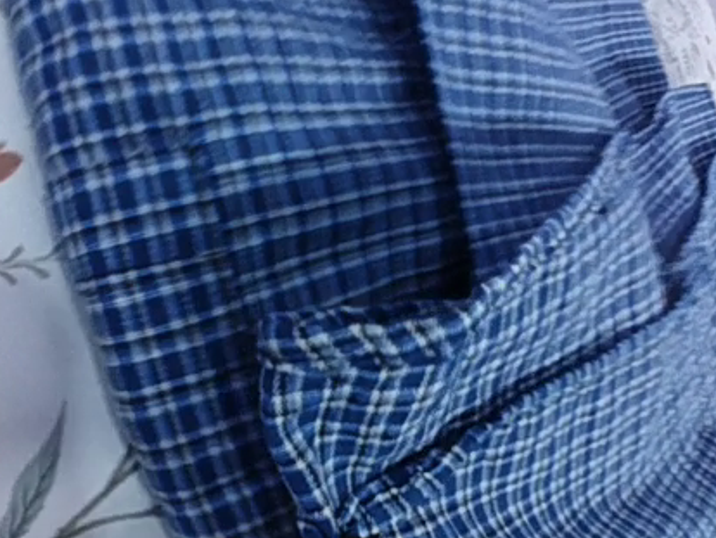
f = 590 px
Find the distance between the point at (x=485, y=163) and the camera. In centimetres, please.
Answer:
Roughly 13.0cm from the viewpoint.
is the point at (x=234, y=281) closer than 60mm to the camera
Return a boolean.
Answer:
False
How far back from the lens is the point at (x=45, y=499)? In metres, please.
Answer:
Roughly 0.089m from the viewpoint.
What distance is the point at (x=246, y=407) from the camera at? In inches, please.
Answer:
Estimated at 4.1in.
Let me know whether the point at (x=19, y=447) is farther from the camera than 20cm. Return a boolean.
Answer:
False
